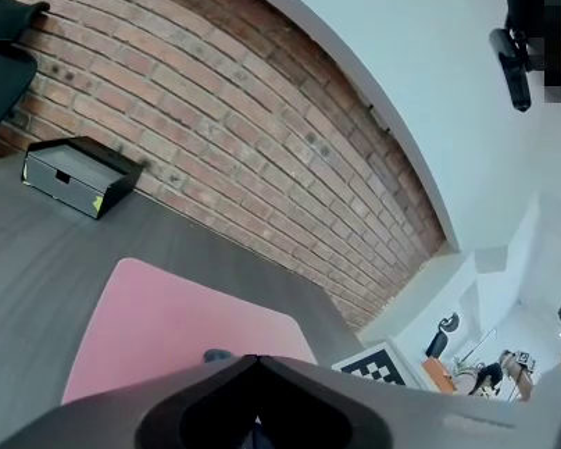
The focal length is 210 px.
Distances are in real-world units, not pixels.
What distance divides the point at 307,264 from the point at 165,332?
0.713 metres

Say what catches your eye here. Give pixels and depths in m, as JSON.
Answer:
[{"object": "dark box", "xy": [79, 175], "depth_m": 0.302}]

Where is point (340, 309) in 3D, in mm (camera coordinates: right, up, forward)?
(352, -471, 1115)

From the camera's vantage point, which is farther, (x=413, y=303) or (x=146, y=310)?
(x=413, y=303)

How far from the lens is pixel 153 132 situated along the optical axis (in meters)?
0.521

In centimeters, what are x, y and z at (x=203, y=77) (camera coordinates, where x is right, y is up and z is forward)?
(-20.1, 42.0, 51.6)

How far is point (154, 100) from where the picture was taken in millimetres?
492

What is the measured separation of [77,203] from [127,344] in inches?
12.09

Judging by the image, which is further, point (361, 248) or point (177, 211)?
point (361, 248)

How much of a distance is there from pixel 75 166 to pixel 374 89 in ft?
2.627

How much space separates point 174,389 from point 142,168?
639mm

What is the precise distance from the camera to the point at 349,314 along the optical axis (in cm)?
116.6

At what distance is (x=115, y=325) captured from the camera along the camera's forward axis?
0.636 feet

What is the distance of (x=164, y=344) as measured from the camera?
0.224 metres

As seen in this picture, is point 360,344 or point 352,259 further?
point 352,259

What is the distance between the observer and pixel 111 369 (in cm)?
14.8

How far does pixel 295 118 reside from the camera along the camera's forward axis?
0.648m

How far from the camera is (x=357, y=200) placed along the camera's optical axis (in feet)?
2.796
